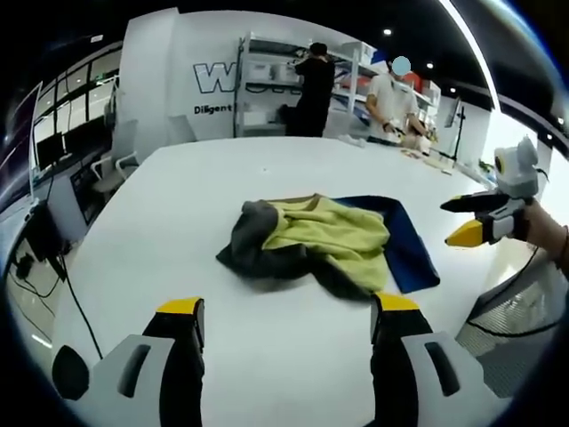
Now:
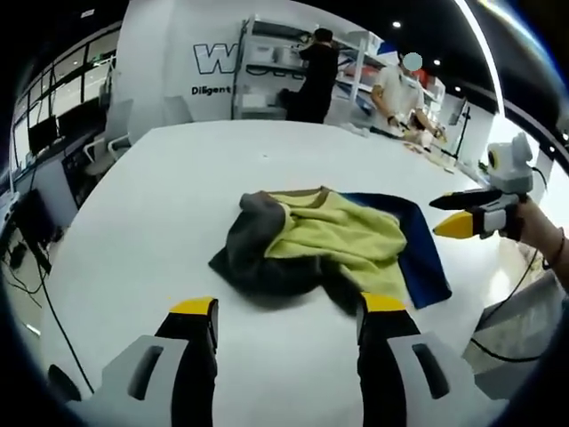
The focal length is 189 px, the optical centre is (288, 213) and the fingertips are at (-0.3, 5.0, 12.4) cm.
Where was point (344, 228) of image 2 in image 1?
[332, 226]
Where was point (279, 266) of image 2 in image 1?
[274, 256]
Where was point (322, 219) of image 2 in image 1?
[312, 219]
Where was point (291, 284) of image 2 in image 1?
[283, 270]
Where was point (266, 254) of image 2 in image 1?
[263, 247]
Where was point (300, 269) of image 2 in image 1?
[292, 257]
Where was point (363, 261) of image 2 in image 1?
[347, 251]
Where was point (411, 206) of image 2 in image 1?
[394, 204]
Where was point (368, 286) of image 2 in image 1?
[352, 272]
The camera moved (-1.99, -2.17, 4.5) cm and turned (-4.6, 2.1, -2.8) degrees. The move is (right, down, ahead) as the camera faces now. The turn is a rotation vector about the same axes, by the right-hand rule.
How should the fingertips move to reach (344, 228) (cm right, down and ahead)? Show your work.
In image 1: (332, 226)
Lens distortion: small
Without the rotation = (332, 226) rotated by (4.6, -2.1, 2.8) degrees = (324, 213)
Disparity in x = 324 - 344 = -20 px
Pixels from centre = 324 - 288 = 36 px
Depth = (focal length * move right - pixels from centre * move ahead) / disparity = (189 * (-1.99) - 36 * 4.5) / (-20) = (-376.11 - 162) / (-20) = -538.11 / (-20) = 26.9 cm
Right of the camera ~ 8.2 cm
Down from the camera ~ 2.2 cm
From the fingertips = (right, down, depth) - fingertips = (8.2, 2.2, 26.9) - (-0.3, 5.0, 12.4) = (8.5, -2.8, 14.5) cm
Between the fingers? no
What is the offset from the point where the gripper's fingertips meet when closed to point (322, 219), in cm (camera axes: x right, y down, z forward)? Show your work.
In image 1: (312, 219)
Lens distortion: small
Without the rotation = (312, 219) rotated by (4.6, -2.1, 2.8) degrees = (305, 205)
Disparity in x = 305 - 322 = -17 px
Pixels from centre = 305 - 288 = 17 px
Depth = (focal length * move right - pixels from centre * move ahead) / disparity = (189 * (-1.99) - 17 * 4.5) / (-17) = (-376.11 - 76.5) / (-17) = -452.61 / (-17) = 26.6 cm
Right of the camera = (x - centre x) * depth / focal length = (322 - 288) * 26.6 / 189 = 4.8 cm
Down from the camera = (y - centre y) * depth / focal length = (219 - 213) * 26.6 / 189 = 0.8 cm
From the fingertips = (right, down, depth) - fingertips = (4.8, 0.8, 26.6) - (-0.3, 5.0, 12.4) = (5.1, -4.2, 14.2) cm
Between the fingers? no
